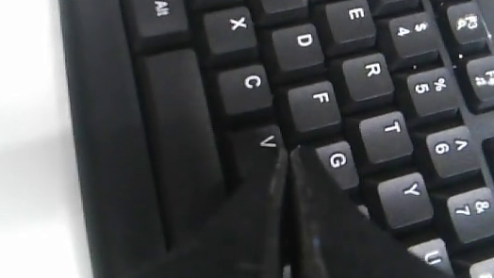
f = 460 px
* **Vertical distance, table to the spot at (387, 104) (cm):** 1.9
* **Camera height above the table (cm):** 15.4
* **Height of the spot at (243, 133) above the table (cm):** 1.9
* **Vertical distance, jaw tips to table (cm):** 3.2
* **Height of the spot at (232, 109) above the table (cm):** 1.9
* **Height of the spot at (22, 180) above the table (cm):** 0.0
